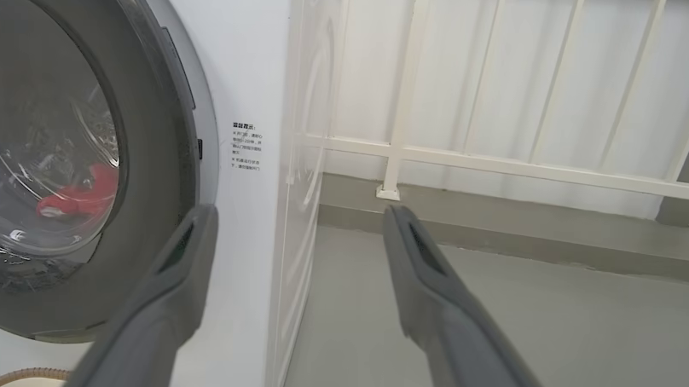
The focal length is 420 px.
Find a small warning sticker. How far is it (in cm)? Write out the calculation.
Pixel: (247, 141)
Opposite edges: (245, 170), (248, 124)
Apparent span = sqrt((248 - 245)**2 + (170 - 124)**2) = 46 px
Actual span ~ 4.4 cm
Depth = focal length * actual span / apparent span = 420 * 4.4 / 46 = 40.2 cm
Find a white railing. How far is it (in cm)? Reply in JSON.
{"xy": [531, 167], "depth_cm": 112.7}
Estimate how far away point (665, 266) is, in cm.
101.8
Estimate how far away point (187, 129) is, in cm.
34.9
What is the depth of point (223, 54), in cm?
36.8
